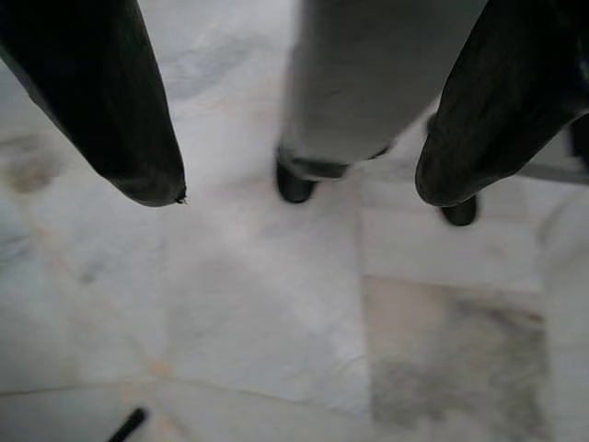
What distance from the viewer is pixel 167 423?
1.779 ft

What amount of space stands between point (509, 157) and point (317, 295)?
49.8cm

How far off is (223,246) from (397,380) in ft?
1.09

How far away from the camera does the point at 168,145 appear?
8.7 centimetres

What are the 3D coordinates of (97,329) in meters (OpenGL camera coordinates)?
(-0.301, -0.154, -0.551)

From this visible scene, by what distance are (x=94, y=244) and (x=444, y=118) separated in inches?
22.90

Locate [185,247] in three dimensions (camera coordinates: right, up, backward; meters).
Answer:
(-0.167, -0.030, -0.556)

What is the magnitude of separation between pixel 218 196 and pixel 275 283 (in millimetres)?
158

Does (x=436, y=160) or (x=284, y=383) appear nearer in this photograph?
(x=436, y=160)

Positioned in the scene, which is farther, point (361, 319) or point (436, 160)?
point (361, 319)

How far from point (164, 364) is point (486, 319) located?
496 mm

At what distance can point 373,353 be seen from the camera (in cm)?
55.3

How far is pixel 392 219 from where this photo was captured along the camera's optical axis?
1.845ft

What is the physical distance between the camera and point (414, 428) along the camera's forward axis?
1.807 ft

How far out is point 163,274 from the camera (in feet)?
1.82

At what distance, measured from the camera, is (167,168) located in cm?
8.8

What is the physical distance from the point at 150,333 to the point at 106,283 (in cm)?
10.2

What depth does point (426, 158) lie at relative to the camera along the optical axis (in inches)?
3.85

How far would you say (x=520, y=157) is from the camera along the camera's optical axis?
0.07 meters

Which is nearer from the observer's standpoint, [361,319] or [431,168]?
[431,168]

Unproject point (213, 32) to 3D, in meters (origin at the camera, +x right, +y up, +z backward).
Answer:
(-0.127, 0.306, -0.569)
